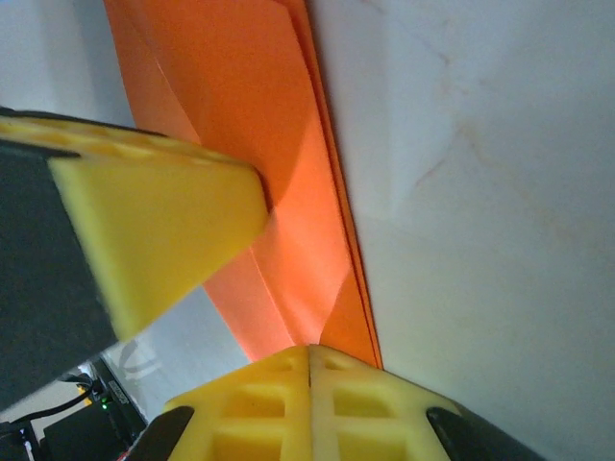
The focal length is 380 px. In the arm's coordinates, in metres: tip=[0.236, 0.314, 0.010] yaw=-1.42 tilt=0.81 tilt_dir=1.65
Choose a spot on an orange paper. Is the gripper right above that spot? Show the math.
Orange paper: at (221, 74)
Where the gripper would land: (313, 364)
Offset right in the image: about -0.029 m
Offset up in the image: about 0.067 m
Image right, in the arm's axes = (cos(yaw), sin(yaw)) = (cos(-1.42), sin(-1.42)) = (0.150, -0.989)
Image up, in the arm's axes = (-sin(yaw), cos(yaw)) = (0.989, 0.150)
Move = offset right * image right + offset up * image up = -0.029 * (0.150, -0.989) + 0.067 * (0.989, 0.150) = (0.062, 0.039) m
Goal = tip + move = (0.236, 0.314) + (0.062, 0.039) = (0.298, 0.353) m
Length of the move = sqrt(0.062^2 + 0.039^2) = 0.073 m
Lined up (within 0.02 m)? 0.073 >= 0.02, so no
